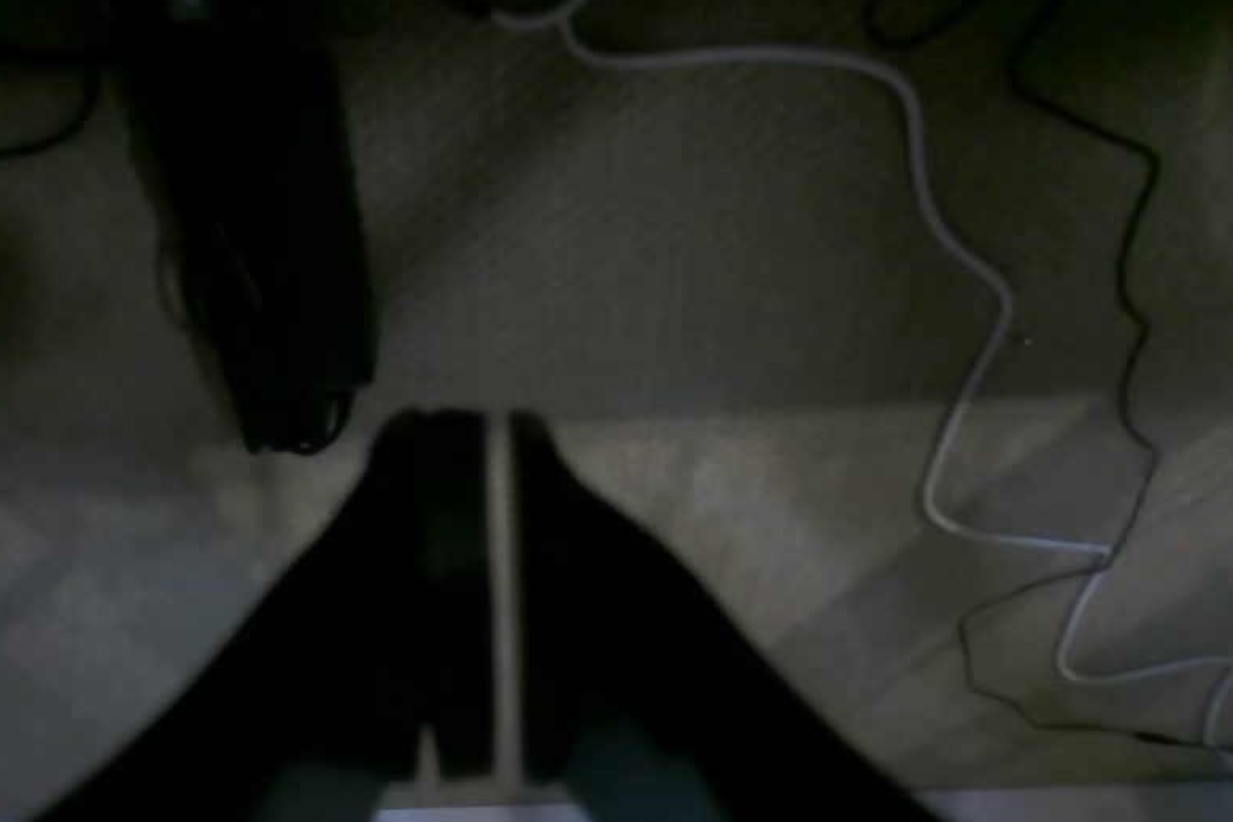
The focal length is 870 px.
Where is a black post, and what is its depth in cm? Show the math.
Location: (270, 256)
Edge pixels: (170, 224), (353, 170)
Span in pixels = √((353 − 170)² + (224 − 170)²) = 191 px
Actual span ≈ 12.2 cm
Distance = focal length × actual span ÷ span in pixels = 870 × 12.2 ÷ 191 = 55.6 cm
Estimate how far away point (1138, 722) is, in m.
1.120
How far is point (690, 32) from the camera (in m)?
0.538
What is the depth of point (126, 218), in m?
0.607
